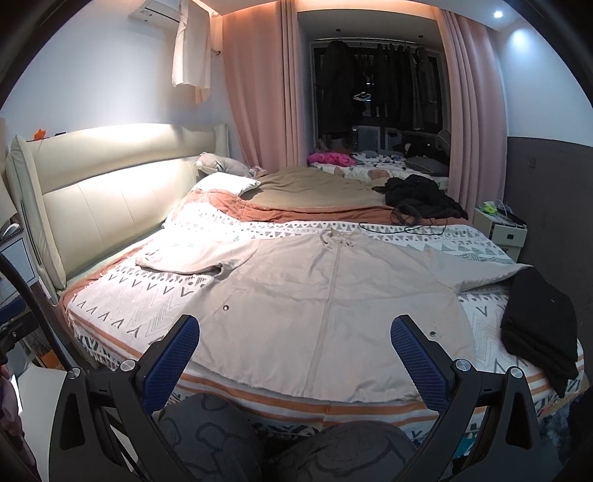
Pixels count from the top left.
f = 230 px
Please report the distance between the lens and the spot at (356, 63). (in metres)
Estimated at 1.739 m.

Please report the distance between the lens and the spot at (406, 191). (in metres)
Estimated at 1.161 m.

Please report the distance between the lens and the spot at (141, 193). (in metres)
Estimated at 0.979 m.

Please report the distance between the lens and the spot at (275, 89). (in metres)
Estimated at 1.561 m.

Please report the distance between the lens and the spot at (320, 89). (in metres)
Estimated at 1.847 m.

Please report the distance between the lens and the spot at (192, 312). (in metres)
Estimated at 0.553 m.

